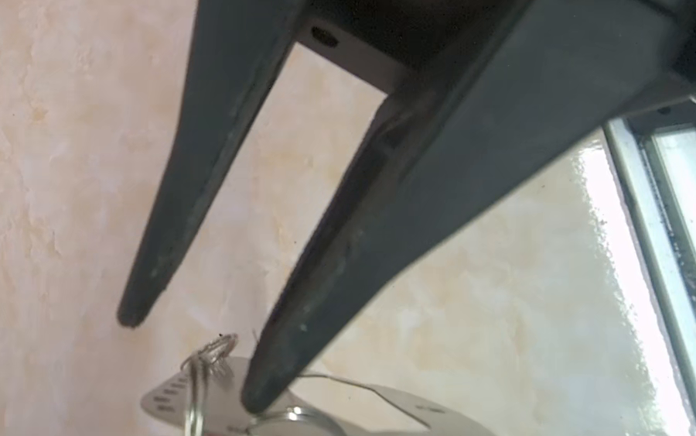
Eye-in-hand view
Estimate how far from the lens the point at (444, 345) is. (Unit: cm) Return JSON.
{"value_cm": 38}
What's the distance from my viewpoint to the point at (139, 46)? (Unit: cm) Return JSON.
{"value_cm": 47}
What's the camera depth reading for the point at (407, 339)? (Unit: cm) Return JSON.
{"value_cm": 38}
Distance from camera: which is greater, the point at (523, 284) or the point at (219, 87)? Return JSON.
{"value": "point at (523, 284)"}
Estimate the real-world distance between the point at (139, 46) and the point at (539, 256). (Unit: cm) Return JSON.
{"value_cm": 37}
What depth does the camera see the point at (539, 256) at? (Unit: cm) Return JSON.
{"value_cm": 39}
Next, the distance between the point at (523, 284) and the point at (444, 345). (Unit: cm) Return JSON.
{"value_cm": 6}
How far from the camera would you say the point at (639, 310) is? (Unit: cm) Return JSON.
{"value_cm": 38}
